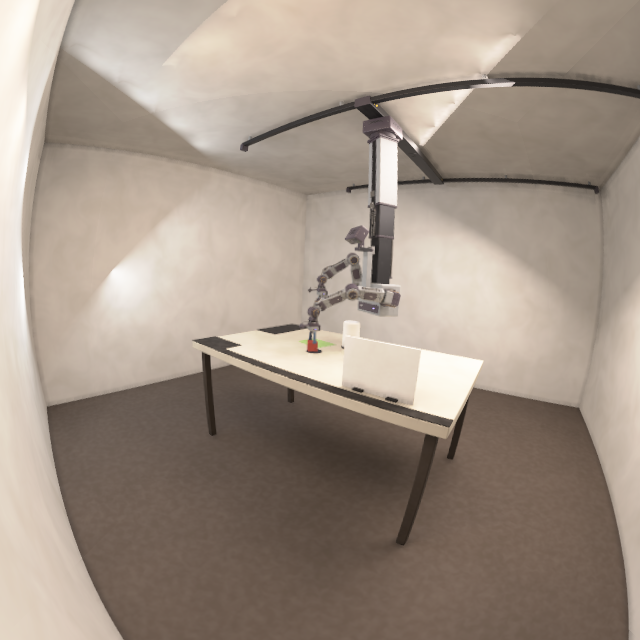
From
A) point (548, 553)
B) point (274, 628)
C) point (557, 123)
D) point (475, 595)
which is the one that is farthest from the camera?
point (557, 123)

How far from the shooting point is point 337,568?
38.22 inches

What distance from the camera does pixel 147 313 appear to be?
2.726m

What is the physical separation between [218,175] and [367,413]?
10.711 feet

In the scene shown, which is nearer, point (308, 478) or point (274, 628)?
point (274, 628)

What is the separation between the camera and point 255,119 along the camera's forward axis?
6.346 feet

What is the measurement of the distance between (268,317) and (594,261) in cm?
428.9

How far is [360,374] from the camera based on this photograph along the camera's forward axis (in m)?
1.218

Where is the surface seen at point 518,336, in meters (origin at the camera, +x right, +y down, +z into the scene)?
(2.264, 0.188, 2.801)

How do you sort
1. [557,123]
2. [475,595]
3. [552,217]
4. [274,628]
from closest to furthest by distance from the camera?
[274,628], [475,595], [557,123], [552,217]

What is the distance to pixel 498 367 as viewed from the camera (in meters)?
2.974

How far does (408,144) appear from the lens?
6.835 ft

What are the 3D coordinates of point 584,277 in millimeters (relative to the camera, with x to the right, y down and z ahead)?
(2881, -463, 2239)

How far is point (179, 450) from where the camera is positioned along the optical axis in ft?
5.799

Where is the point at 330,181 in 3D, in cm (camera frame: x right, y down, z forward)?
(14.2, -186.7, 364.1)

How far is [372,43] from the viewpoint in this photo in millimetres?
1011

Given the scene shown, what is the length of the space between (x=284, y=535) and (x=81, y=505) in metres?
1.168

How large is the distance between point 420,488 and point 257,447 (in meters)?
1.285

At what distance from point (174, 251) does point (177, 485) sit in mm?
2394

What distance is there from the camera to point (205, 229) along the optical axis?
3.141 metres

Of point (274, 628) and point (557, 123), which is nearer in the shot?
point (274, 628)

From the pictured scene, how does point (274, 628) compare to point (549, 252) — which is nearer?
point (274, 628)

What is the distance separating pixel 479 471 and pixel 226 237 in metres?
3.540
